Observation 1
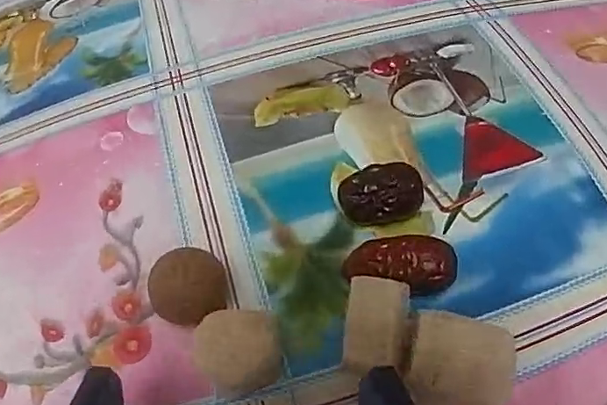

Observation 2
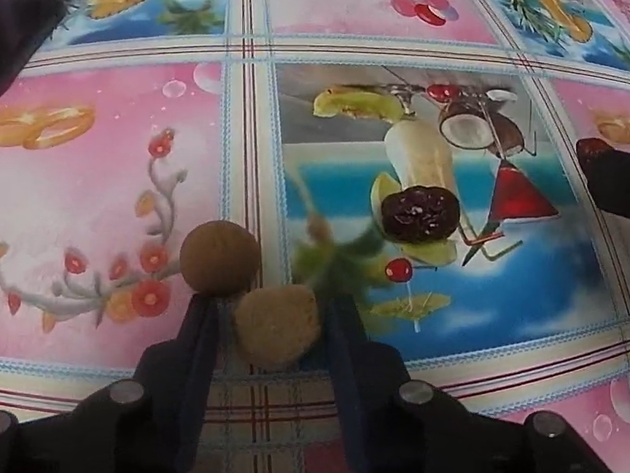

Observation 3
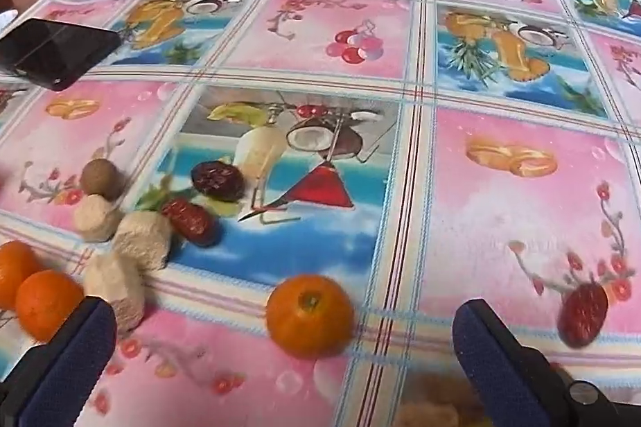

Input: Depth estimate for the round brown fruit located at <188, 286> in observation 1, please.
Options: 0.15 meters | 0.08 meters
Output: 0.15 meters
